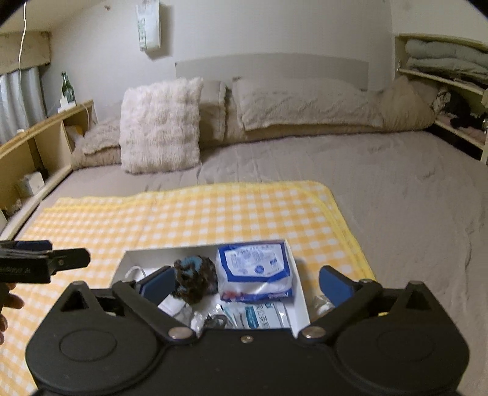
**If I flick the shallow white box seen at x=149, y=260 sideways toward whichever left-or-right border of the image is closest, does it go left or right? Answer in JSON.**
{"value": "left"}

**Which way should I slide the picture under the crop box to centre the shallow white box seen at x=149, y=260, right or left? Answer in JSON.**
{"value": "right"}

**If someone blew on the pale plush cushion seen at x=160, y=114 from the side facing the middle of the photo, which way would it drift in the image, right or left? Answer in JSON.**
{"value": "left"}

